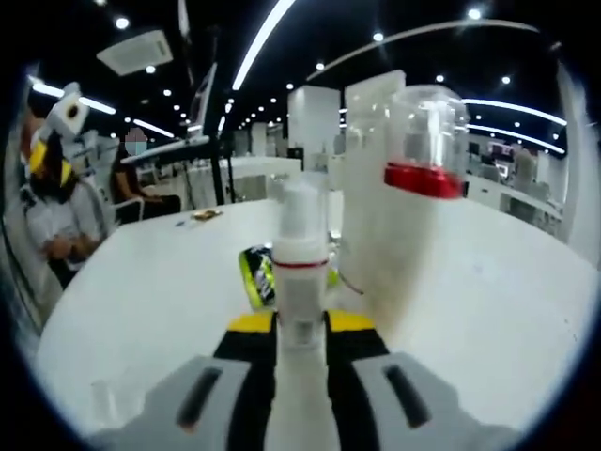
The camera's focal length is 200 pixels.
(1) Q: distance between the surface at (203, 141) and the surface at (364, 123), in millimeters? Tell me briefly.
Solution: The segment joining the surface at (203, 141) and the surface at (364, 123) has a length of 502mm.
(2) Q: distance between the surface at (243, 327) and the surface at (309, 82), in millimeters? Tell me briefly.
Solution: The segment joining the surface at (243, 327) and the surface at (309, 82) has a length of 5134mm.
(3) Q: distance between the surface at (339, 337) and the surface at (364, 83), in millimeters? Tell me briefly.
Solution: The segment joining the surface at (339, 337) and the surface at (364, 83) has a length of 151mm.
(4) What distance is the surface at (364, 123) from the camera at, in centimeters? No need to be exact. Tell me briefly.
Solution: Measured from the camera, the surface at (364, 123) is 10cm away.
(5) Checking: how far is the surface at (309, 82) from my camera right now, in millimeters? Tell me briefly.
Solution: From the viewpoint of this photo, the surface at (309, 82) is 3853mm away.
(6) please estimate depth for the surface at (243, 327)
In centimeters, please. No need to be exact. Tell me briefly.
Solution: From the lens, the surface at (243, 327) is about 9cm away.
